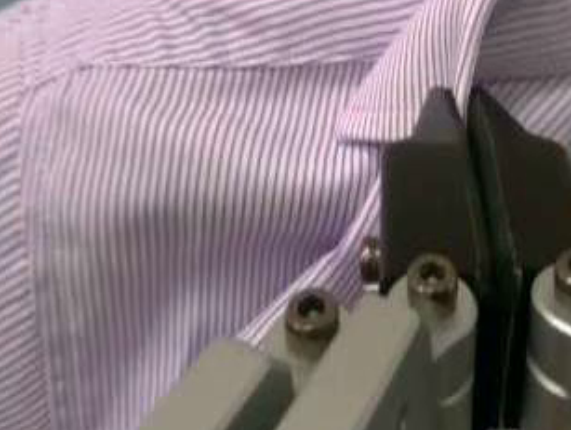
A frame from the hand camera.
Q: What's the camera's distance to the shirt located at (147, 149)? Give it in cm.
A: The depth of the shirt located at (147, 149) is 15.9 cm.
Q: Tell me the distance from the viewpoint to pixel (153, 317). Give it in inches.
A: The range from the camera to pixel (153, 317) is 6.7 in.
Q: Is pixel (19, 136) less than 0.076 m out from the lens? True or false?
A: false
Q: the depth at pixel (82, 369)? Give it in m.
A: The range from the camera to pixel (82, 369) is 0.174 m.
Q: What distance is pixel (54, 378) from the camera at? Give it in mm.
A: Pixel (54, 378) appears at a camera distance of 175 mm.
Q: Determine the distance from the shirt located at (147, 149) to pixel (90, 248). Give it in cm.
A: The vector from the shirt located at (147, 149) to pixel (90, 248) has a length of 2.3 cm.
